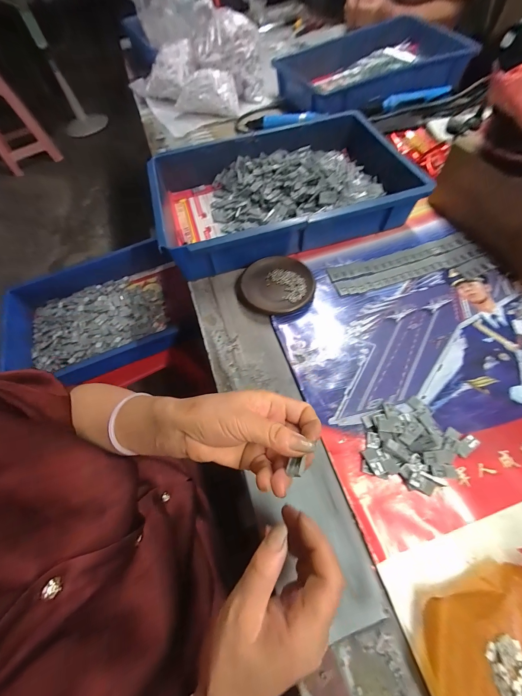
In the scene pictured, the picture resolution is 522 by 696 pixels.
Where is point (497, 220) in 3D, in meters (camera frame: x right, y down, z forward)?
(0.425, -0.229, 0.478)

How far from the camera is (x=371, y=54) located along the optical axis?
2.571 ft

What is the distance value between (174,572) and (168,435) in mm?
173

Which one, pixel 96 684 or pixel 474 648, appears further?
pixel 474 648

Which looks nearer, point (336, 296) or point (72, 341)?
point (336, 296)

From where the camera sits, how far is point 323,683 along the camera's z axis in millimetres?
220

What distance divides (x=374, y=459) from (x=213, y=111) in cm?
91.8

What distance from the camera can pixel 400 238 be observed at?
0.469 m

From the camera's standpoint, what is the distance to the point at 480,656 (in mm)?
222

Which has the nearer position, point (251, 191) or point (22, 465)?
point (22, 465)

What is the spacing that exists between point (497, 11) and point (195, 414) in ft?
7.011

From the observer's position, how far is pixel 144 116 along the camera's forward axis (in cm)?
80.4

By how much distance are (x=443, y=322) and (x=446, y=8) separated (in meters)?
1.175

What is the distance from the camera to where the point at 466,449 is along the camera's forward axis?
0.299m

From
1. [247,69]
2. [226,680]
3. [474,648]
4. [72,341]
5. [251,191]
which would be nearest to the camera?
[226,680]

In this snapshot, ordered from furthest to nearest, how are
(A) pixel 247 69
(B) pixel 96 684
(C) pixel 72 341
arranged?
(A) pixel 247 69 → (C) pixel 72 341 → (B) pixel 96 684

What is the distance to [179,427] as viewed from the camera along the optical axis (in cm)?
22.8

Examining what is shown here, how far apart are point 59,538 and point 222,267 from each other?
1.222 ft

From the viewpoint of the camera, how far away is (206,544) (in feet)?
1.220

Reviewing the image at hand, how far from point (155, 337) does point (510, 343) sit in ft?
1.871

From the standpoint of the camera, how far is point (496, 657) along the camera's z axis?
223 mm

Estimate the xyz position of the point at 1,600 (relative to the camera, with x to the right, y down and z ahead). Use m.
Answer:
(-0.166, 0.162, 0.170)

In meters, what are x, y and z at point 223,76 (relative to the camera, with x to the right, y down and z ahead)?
(-0.097, -0.715, 0.700)
